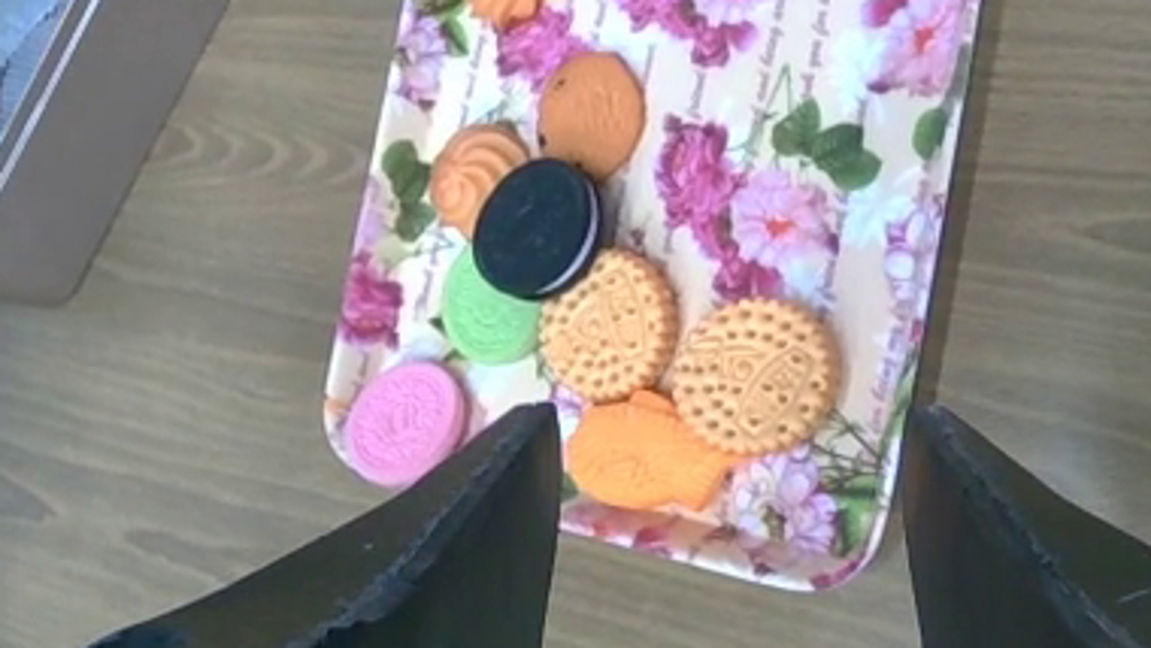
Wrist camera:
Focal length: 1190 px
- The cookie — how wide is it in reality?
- 0.049 m.
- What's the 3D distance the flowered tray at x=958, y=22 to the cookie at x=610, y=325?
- 0.138 m.
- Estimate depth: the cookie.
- 0.370 m.
